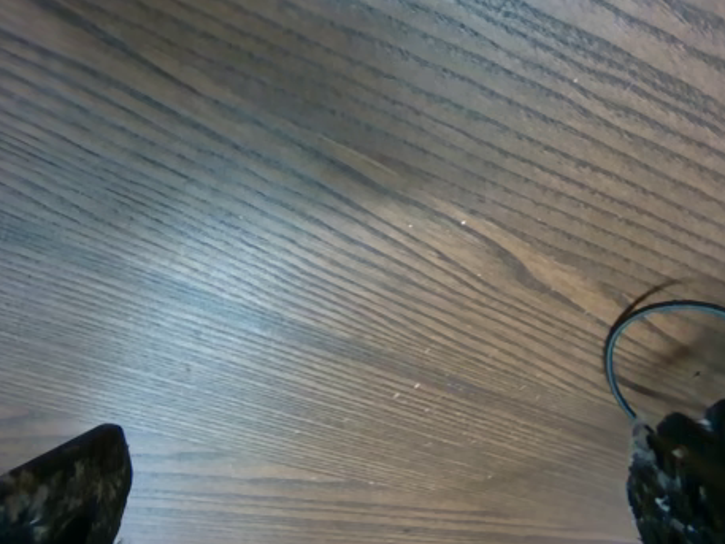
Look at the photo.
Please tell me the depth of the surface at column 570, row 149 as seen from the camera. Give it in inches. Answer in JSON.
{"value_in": 6.8}
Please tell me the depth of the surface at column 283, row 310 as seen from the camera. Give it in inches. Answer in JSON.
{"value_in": 7.9}
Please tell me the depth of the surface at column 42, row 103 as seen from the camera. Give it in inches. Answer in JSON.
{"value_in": 5.8}
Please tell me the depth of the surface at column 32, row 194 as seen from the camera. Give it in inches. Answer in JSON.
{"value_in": 6.4}
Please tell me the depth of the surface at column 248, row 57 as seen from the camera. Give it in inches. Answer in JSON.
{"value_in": 5.7}
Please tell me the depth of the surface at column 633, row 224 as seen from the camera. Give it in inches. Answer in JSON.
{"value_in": 7.6}
